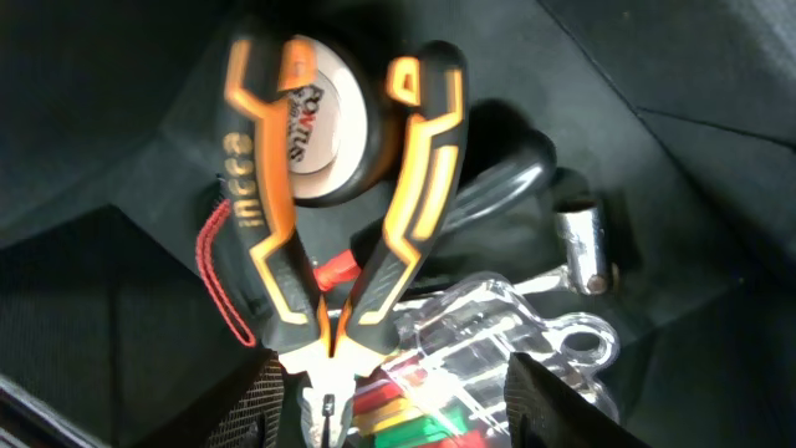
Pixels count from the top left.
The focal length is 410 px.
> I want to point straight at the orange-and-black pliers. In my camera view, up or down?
up
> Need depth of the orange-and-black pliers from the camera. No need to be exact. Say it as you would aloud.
nine centimetres
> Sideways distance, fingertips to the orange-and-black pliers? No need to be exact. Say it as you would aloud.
three centimetres to the left
